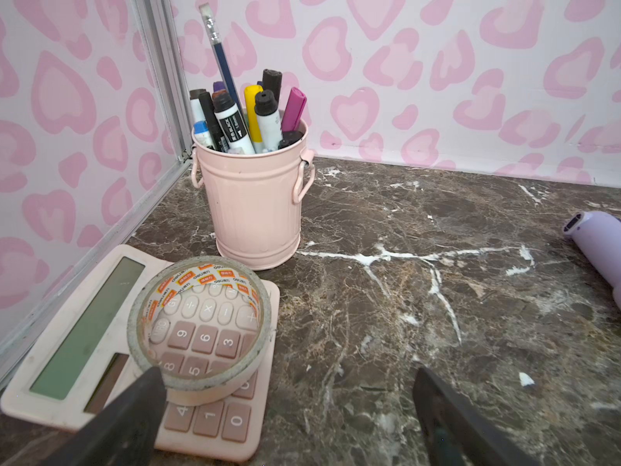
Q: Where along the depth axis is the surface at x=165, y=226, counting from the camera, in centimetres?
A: Roughly 28.6 centimetres
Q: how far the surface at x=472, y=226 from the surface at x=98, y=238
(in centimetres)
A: Roughly 46.5 centimetres
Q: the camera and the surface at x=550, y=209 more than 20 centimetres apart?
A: Yes
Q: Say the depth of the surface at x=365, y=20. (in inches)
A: Roughly 13.7 inches
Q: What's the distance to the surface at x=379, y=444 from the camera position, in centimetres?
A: Roughly 16.7 centimetres
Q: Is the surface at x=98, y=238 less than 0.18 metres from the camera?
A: No
